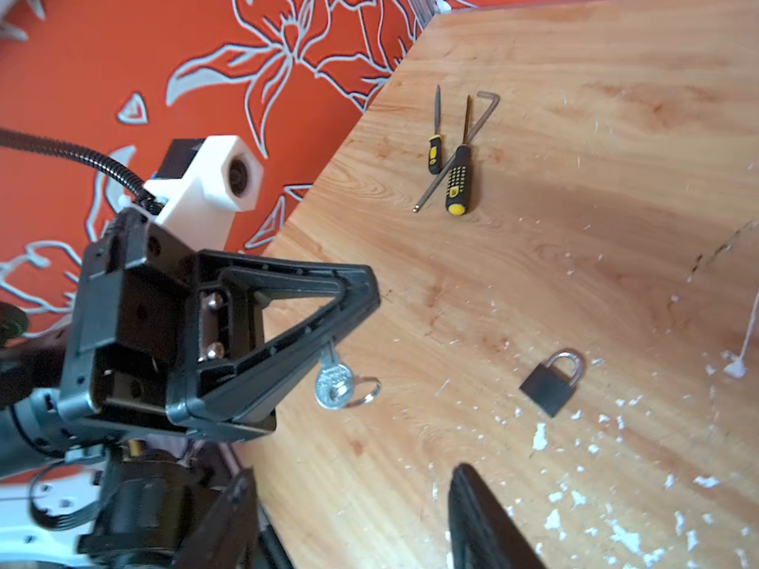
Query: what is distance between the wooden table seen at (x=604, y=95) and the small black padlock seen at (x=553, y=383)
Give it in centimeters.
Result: 31.3 cm
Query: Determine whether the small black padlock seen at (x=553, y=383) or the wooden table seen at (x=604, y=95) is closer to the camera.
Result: the small black padlock
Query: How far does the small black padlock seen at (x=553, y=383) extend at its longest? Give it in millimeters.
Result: 54 mm
